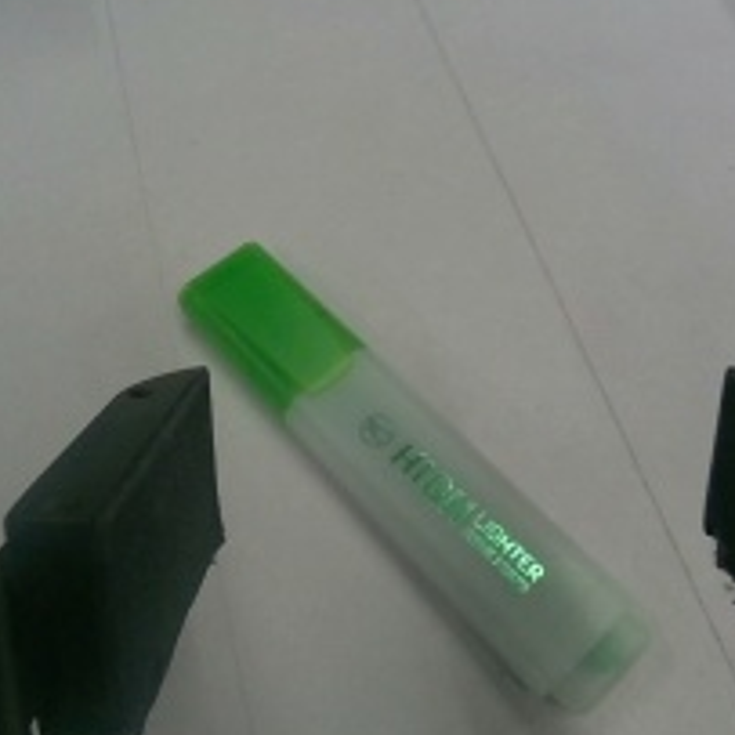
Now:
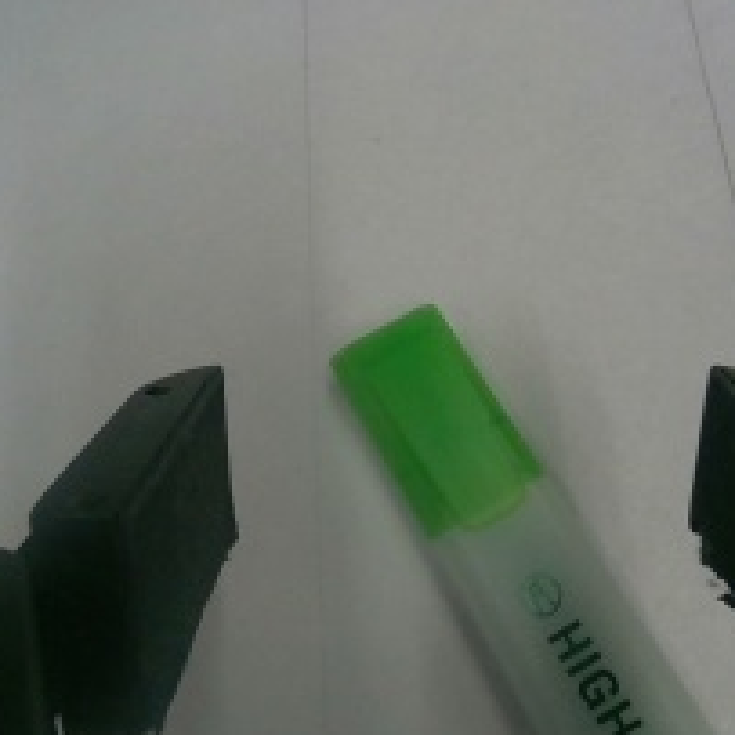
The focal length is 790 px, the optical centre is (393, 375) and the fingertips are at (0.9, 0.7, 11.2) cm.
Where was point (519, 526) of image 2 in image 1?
[351, 387]
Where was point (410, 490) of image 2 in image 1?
[260, 381]
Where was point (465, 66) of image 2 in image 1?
[258, 80]
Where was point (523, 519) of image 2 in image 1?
[353, 380]
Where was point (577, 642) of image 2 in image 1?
[413, 458]
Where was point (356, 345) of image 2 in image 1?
[196, 280]
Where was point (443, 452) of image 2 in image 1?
[280, 342]
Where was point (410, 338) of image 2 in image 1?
[239, 266]
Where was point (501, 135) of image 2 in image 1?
[296, 124]
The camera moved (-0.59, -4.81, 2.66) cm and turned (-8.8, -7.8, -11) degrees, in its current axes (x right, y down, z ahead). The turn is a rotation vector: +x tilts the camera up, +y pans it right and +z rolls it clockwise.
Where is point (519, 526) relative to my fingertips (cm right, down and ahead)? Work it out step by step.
In image 1: (351, 387)
Lens distortion: small
Corrected for the turn = (351, 387) rotated by (8.8, 7.8, 11) degrees = (469, 267)
Parallax in y = 267 - 526 = -259 px
Pixels from centre = 267 - 375 = -108 px
Depth = (focal length * move down - pixels from centre * move ahead) / parallax = (790 * (-4.81) - (-108) * 2.66) / (-259) = (-3799.9 - (-287.28)) / (-259) = -3512.62 / (-259) = 13.6 cm
Right of the camera = (x - centre x) * depth / focal length = (519 - 393) * 13.6 / 790 = 2.2 cm
Down from the camera = (y - centre y) * depth / focal length = (526 - 375) * 13.6 / 790 = 2.6 cm
From the fingertips = (right, down, depth) - fingertips = (2.2, 2.6, 13.6) - (0.9, 0.7, 11.2) = (1.3, 1.9, 2.4) cm
Is that point where the fingertips would close? no
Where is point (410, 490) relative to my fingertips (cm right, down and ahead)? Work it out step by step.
In image 1: (260, 381)
Lens distortion: small
Corrected for the turn = (260, 381) rotated by (8.8, 7.8, 11) degrees = (380, 245)
Parallax in y = 245 - 490 = -245 px
Pixels from centre = 245 - 375 = -130 px
Depth = (focal length * move down - pixels from centre * move ahead) / parallax = (790 * (-4.81) - (-130) * 2.66) / (-245) = (-3799.9 - (-345.8)) / (-245) = -3454.1 / (-245) = 14.1 cm
Right of the camera = (x - centre x) * depth / focal length = (410 - 393) * 14.1 / 790 = 0.3 cm
Down from the camera = (y - centre y) * depth / focal length = (490 - 375) * 14.1 / 790 = 2.1 cm
From the fingertips = (right, down, depth) - fingertips = (0.3, 2.1, 14.1) - (0.9, 0.7, 11.2) = (-0.6, 1.4, 2.9) cm
Is that point where the fingertips would close? no
